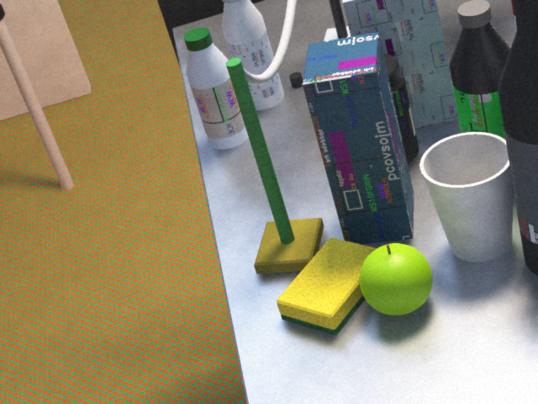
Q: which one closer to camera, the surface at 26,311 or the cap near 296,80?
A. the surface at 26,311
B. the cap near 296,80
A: B. the cap near 296,80
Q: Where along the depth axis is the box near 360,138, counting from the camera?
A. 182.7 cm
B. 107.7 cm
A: B. 107.7 cm
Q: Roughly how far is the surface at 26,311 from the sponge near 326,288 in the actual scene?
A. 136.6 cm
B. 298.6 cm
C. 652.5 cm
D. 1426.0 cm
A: A. 136.6 cm
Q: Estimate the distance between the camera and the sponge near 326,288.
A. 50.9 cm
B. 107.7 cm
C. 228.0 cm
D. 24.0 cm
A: B. 107.7 cm
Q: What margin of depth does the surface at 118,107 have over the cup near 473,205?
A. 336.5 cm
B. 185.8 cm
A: B. 185.8 cm
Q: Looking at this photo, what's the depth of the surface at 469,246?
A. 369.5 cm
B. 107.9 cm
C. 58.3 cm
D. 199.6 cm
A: B. 107.9 cm
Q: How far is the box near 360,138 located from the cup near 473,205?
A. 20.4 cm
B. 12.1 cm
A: B. 12.1 cm
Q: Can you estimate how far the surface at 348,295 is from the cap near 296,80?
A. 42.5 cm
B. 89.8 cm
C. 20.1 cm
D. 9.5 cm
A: A. 42.5 cm
